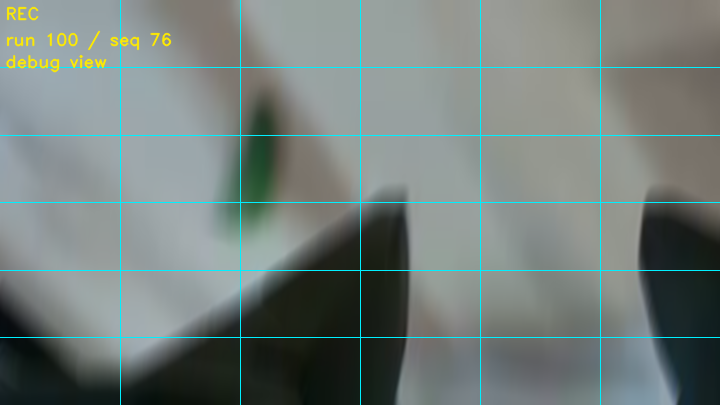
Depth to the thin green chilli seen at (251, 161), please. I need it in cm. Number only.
23.2
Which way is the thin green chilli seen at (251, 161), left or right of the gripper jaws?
left
